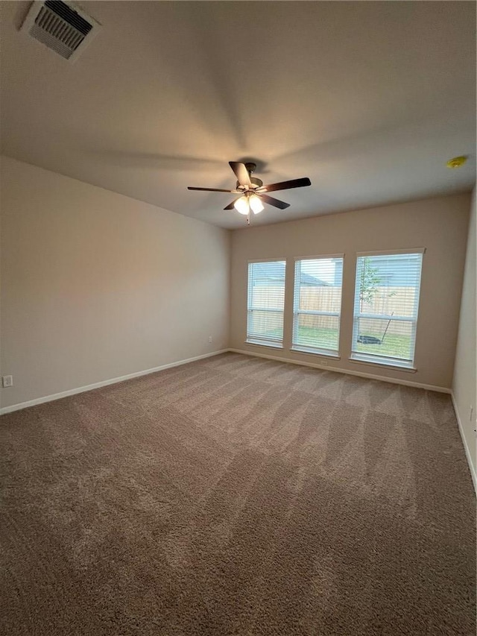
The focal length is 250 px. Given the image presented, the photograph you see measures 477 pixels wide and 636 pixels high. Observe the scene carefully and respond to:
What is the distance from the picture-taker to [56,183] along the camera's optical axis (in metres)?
3.02

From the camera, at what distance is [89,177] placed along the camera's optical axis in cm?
311

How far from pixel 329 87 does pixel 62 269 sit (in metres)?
3.34

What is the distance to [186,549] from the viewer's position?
53.5 inches

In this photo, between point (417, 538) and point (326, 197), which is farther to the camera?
point (326, 197)

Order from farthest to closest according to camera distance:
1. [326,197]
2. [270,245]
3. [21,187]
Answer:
1. [270,245]
2. [326,197]
3. [21,187]

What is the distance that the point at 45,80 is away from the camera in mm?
1674

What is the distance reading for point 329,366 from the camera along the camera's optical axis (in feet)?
14.9

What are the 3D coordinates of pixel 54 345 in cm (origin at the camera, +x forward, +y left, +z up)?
(313, 233, -35)

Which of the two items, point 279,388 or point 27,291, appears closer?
point 27,291

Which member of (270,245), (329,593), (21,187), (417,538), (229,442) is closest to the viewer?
(329,593)

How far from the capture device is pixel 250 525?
1.50 metres

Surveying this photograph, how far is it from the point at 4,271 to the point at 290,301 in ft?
13.9

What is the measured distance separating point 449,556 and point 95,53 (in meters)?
3.51

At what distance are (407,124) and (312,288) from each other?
9.49ft

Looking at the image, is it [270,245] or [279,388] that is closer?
[279,388]

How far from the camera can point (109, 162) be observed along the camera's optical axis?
2.73 meters

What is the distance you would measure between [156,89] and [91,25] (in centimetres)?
46

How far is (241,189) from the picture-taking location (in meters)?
2.67

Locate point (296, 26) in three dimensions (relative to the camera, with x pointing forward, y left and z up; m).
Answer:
(1.29, -0.30, 1.52)

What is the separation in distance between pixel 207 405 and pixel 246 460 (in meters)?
1.08

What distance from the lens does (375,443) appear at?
236 cm

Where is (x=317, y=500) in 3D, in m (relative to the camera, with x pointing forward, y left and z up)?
(1.70, -0.54, -1.26)
